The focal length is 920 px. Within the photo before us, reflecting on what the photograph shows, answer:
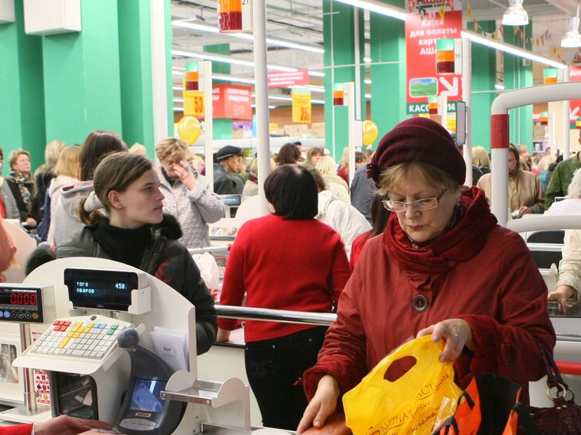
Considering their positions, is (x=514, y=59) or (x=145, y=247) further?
(x=514, y=59)

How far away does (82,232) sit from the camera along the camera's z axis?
126 inches

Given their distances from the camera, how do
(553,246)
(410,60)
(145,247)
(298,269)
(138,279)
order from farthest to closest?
(410,60) > (553,246) > (298,269) > (145,247) > (138,279)

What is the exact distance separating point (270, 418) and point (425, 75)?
10182mm

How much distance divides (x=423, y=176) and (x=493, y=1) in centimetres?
1861

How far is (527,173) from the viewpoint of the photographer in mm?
8017

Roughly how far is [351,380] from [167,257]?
1.01m

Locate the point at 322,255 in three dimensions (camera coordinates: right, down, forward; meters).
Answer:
(0.15, 0.17, 4.13)

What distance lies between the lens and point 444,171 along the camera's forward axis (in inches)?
87.2

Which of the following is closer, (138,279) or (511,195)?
(138,279)

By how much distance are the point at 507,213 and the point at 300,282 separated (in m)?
1.12

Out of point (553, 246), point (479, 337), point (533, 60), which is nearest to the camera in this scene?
point (479, 337)

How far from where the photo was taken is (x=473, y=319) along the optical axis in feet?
6.66

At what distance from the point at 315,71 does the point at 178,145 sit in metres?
25.6

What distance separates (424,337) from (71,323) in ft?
3.95

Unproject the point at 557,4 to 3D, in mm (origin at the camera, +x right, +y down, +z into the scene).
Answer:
(4828, -3844, 16737)

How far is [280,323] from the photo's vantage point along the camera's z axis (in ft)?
13.3

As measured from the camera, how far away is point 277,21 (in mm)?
21165

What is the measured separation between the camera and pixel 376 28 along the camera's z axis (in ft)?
59.3

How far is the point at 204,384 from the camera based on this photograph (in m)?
2.70

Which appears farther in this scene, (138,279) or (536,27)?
(536,27)

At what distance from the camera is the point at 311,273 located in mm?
4121

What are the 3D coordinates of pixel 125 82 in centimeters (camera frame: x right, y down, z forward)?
(-201, -164, 1148)
